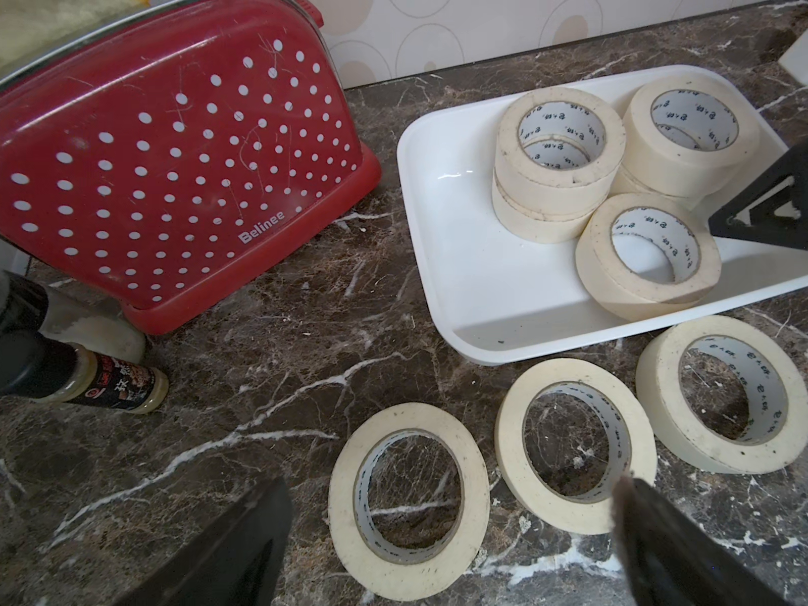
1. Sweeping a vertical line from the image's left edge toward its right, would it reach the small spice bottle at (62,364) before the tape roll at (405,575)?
yes
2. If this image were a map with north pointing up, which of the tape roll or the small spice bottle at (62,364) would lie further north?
the small spice bottle
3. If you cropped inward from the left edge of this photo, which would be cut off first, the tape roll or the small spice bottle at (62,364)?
the small spice bottle
